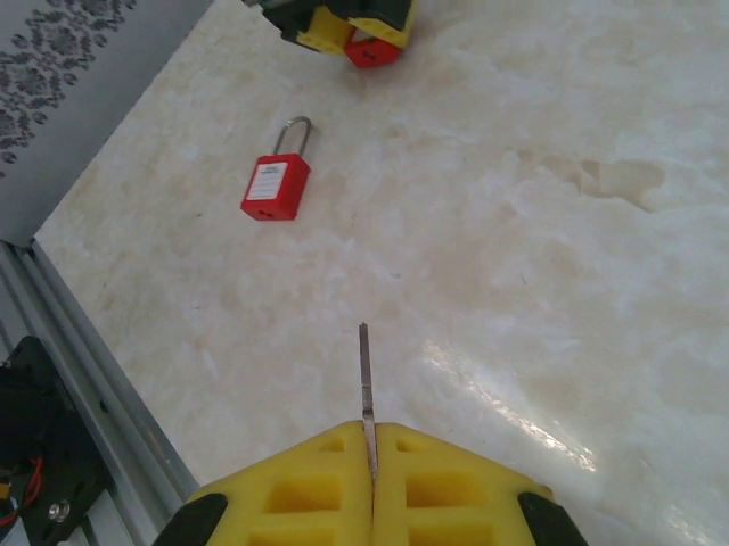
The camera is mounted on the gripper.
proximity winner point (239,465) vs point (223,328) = point (239,465)
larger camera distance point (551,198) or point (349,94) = point (349,94)
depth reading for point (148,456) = 304 millimeters
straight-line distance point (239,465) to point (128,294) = 200 millimeters
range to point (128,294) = 382 millimeters
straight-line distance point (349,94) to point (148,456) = 302 millimeters
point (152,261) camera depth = 384 millimeters
